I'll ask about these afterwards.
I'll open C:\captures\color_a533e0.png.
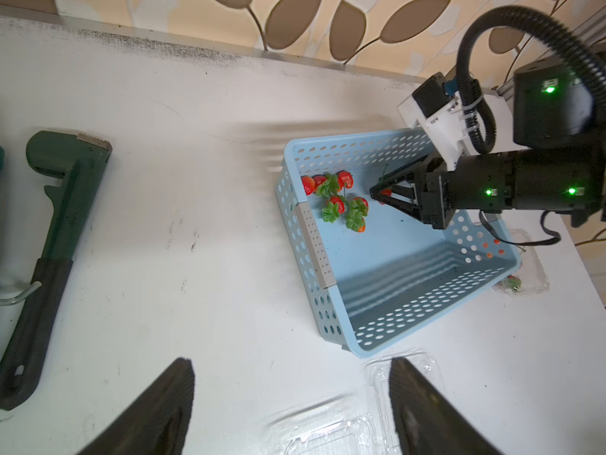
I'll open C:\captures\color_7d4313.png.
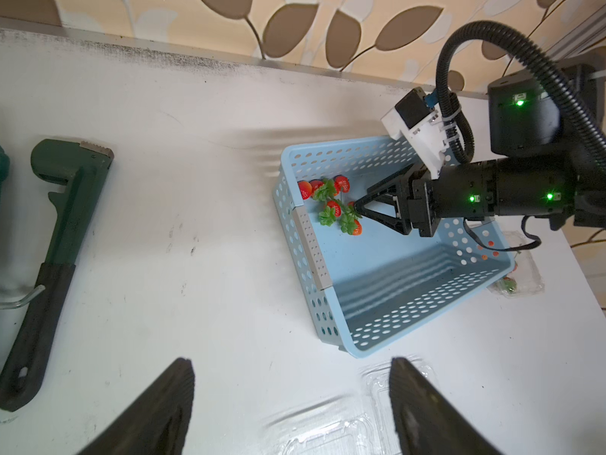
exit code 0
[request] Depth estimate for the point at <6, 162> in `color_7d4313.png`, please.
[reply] 0.230 metres
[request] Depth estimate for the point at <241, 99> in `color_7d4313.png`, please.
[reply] 0.375 metres
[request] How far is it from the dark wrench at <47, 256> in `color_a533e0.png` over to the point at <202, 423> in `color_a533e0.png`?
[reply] 0.198 metres
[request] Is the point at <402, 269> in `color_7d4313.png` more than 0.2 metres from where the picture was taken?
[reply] yes
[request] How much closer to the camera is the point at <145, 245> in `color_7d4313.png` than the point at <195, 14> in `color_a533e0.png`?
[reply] 0.087 metres
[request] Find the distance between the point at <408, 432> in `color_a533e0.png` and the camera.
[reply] 0.082 metres
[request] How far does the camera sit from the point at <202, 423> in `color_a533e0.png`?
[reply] 0.234 metres
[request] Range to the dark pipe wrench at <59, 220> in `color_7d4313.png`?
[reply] 0.228 metres
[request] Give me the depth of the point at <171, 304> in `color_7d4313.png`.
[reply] 0.258 metres
